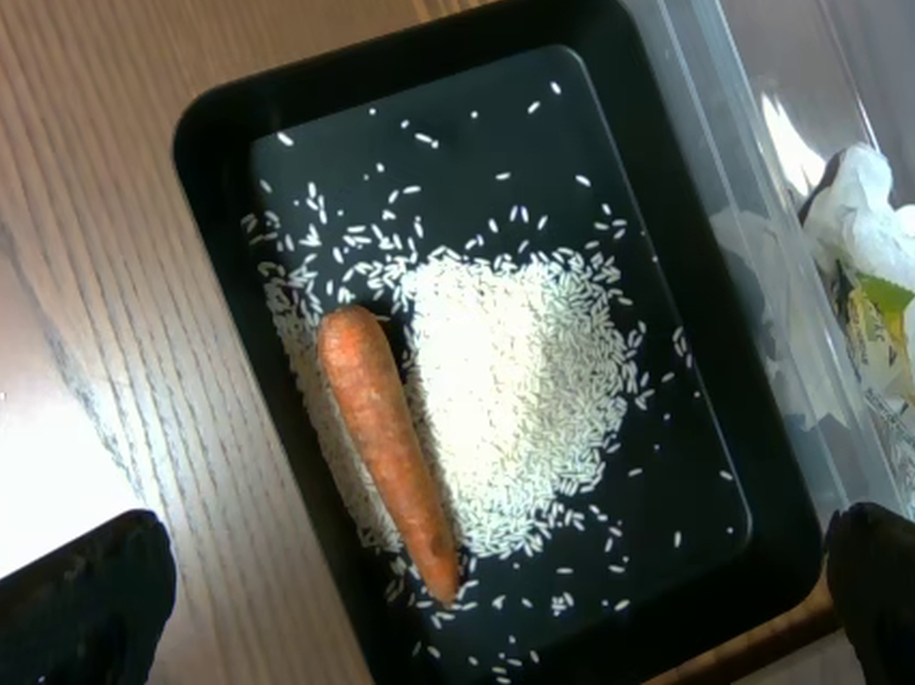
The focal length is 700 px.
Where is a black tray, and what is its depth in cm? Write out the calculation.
Position in the image: (482, 61)
Opposite edges: (283, 439), (723, 273)
Size in the image = √((723 - 283)² + (439 - 273)²) = 470 px
Actual size ≈ 19.1 cm
Depth = focal length · actual size / size in the image = 700 · 19.1 / 470 = 28.4 cm
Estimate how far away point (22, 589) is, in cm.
6.9
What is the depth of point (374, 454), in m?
0.273
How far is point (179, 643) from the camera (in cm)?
28.1
